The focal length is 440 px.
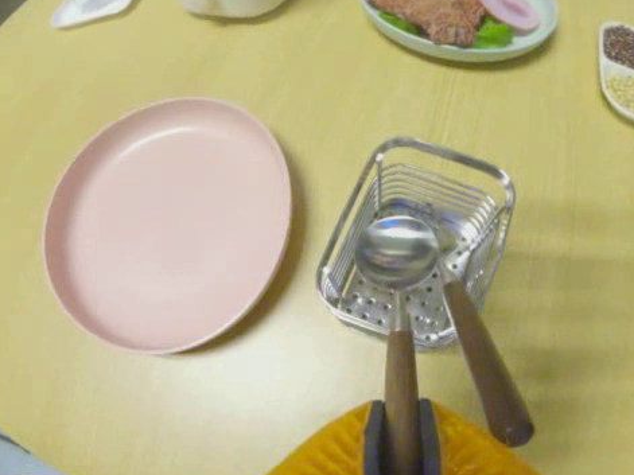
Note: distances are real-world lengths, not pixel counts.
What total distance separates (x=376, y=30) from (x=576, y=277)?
33.2 cm

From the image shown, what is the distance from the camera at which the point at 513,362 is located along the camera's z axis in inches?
10.79

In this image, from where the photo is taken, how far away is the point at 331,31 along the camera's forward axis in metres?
0.405

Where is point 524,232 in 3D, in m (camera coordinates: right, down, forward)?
(0.156, -0.005, 0.308)

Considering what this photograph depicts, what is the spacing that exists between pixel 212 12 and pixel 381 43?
0.609ft

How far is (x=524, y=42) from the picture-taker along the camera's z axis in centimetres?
35.0

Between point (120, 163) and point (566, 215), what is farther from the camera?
point (120, 163)

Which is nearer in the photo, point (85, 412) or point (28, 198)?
point (85, 412)

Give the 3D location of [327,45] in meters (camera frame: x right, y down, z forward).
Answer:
(0.003, -0.217, 0.398)

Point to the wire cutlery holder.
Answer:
(370, 307)

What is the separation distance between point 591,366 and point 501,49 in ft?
1.081

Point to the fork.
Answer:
(486, 366)

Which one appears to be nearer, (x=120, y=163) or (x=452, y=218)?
(x=452, y=218)

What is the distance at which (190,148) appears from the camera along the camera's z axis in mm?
359

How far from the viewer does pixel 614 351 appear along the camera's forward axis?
265 mm

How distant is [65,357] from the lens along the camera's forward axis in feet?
1.022

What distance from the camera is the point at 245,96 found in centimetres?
38.2

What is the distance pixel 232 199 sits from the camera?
33.8 centimetres

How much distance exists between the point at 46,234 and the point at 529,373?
1.288ft

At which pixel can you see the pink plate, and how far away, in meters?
(166, 220), 0.339 meters

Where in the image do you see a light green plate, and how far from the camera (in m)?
[456, 3], 0.346 m
